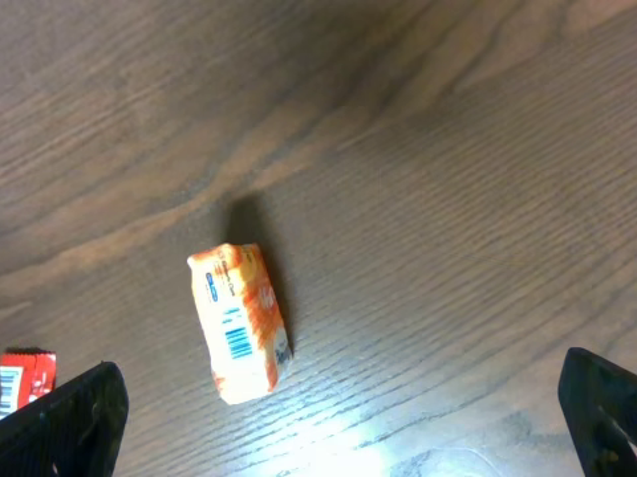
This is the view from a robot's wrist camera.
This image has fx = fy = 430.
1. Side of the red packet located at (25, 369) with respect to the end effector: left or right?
left
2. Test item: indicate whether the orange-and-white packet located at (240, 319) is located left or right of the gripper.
left
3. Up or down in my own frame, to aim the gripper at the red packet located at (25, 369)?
down
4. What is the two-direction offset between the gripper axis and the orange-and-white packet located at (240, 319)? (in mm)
left 45 mm, then down 50 mm
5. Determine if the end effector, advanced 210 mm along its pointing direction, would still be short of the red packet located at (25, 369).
no
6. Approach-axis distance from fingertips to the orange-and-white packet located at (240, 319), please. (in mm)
98 mm
